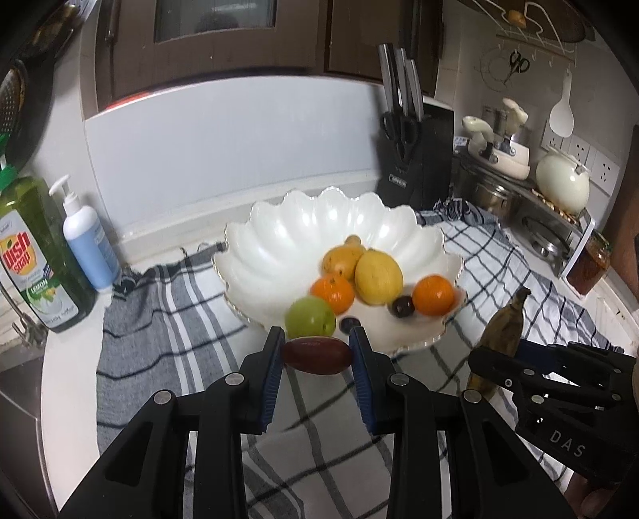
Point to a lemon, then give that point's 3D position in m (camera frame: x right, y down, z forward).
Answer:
(378, 276), at (0.065, 0.006, 0.254)

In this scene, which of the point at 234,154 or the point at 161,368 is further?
the point at 234,154

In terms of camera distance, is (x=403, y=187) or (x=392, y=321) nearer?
(x=392, y=321)

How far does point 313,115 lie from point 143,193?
0.982 feet

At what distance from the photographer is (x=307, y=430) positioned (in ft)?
0.602

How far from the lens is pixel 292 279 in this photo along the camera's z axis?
31.2 centimetres

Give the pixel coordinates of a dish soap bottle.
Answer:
(38, 252)

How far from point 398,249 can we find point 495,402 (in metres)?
0.247

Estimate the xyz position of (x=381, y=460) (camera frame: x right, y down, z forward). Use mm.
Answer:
(56, 164, 161)

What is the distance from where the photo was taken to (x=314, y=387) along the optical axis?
8.48 inches

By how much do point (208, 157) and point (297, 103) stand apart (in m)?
0.164

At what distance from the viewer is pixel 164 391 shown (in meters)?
0.066

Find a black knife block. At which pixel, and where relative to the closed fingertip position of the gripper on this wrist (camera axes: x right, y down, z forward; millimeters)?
(419,156), offset (182, -237, 240)

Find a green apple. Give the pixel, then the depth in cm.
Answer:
[310, 318], 21.2 cm

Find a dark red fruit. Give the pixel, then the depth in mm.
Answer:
(318, 355), 109 mm

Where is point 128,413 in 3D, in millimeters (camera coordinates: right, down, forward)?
(-189, 143, 162)

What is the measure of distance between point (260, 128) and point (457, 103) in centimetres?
53.9

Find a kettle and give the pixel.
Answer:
(561, 184)

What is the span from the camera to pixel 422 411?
60mm

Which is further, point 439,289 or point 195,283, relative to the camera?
point 195,283

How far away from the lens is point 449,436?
61 millimetres

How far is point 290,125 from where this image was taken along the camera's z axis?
34.9 centimetres

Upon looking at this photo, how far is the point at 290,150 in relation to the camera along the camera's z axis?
0.379 metres
